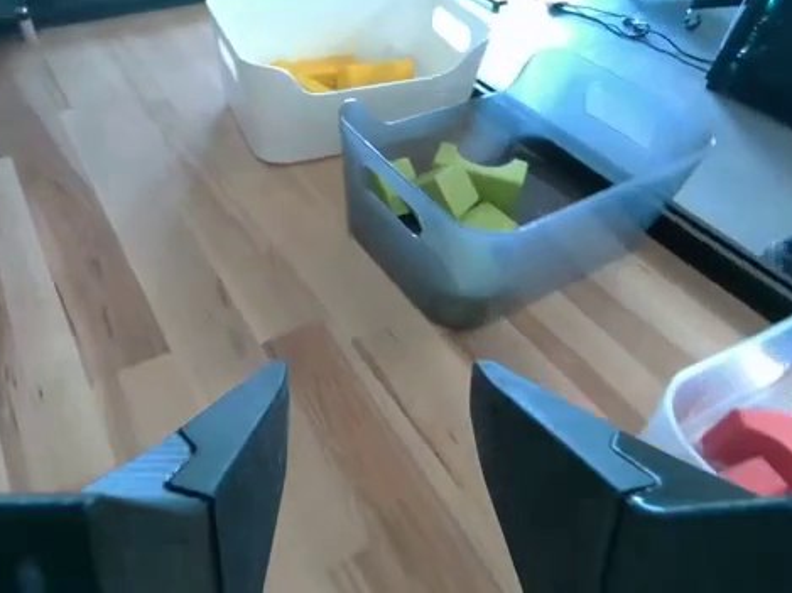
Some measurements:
| shift to point the fingers at the grey bin @ x=612, y=144 (inches) | 7.1 to the right; 0.7 up |
| the long red block @ x=754, y=475 side-to-side offset from the fingertips (inches) | 6.4 to the right |
| end effector lateral offset to the white bin @ x=284, y=21 (inches) | 2.2 to the left |
